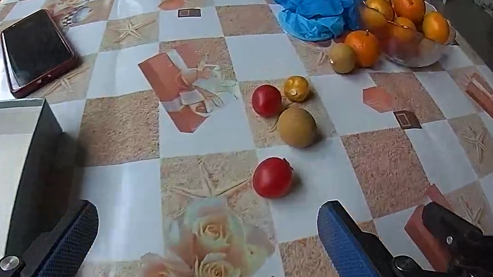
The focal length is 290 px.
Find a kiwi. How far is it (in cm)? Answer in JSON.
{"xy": [296, 126], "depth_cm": 17.5}
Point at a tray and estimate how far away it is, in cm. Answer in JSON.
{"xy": [36, 158], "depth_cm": 15.7}
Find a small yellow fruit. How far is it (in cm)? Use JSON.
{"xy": [296, 88], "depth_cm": 20.7}
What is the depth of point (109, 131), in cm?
20.4
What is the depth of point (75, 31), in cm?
29.7
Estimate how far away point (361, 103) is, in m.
0.215
